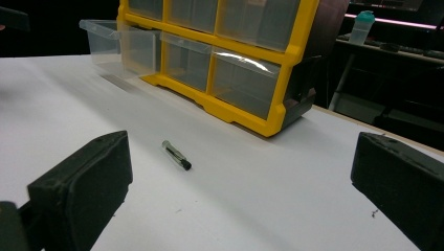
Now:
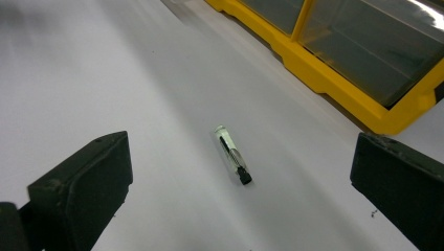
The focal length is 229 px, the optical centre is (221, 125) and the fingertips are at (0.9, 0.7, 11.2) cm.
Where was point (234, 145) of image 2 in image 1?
[176, 150]
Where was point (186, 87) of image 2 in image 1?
[137, 126]
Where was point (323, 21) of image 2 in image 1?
[224, 84]
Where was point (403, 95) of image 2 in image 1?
[269, 109]
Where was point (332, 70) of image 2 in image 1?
[235, 107]
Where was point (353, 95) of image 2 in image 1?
[248, 117]
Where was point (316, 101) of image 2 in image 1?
[229, 127]
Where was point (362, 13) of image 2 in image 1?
[248, 80]
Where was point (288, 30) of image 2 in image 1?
[203, 89]
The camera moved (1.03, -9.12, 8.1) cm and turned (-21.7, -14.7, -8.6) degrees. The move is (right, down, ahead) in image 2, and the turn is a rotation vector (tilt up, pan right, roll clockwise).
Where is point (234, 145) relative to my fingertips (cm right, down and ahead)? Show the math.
Match in image 1: (176, 150)
Lens distortion: small
Without the rotation = (176, 150) rotated by (21.7, 14.7, 8.6) degrees = (239, 59)
Parallax in y = 59 - 145 = -86 px
Pixels from centre = 59 - 125 = -66 px
Depth = (focal length * move down - pixels from centre * move ahead) / parallax = (229 * (-9.12) - (-66) * 8.1) / (-86) = (-2088.48 - (-534.6)) / (-86) = -1553.88 / (-86) = 18.1 cm
Right of the camera = (x - centre x) * depth / focal length = (234 - 221) * 18.1 / 229 = 1.0 cm
Down from the camera = (y - centre y) * depth / focal length = (145 - 125) * 18.1 / 229 = 1.6 cm
Offset = (right, down, depth) - fingertips = (1.0, 1.6, 18.1) - (0.9, 0.7, 11.2) = (0.1, 0.9, 6.9) cm
Between the fingers? no
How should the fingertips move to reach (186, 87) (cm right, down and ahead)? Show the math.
Match in image 1: (137, 126)
Lens distortion: small
Without the rotation = (137, 126) rotated by (21.7, 14.7, 8.6) degrees = (203, 29)
Parallax in y = 29 - 87 = -58 px
Pixels from centre = 29 - 125 = -96 px
Depth = (focal length * move down - pixels from centre * move ahead) / parallax = (229 * (-9.12) - (-96) * 8.1) / (-58) = (-2088.48 - (-777.6)) / (-58) = -1310.88 / (-58) = 22.6 cm
Right of the camera = (x - centre x) * depth / focal length = (186 - 221) * 22.6 / 229 = -3.5 cm
Down from the camera = (y - centre y) * depth / focal length = (87 - 125) * 22.6 / 229 = -3.8 cm
Offset = (right, down, depth) - fingertips = (-3.5, -3.8, 22.6) - (0.9, 0.7, 11.2) = (-4.4, -4.5, 11.4) cm
Between the fingers? no
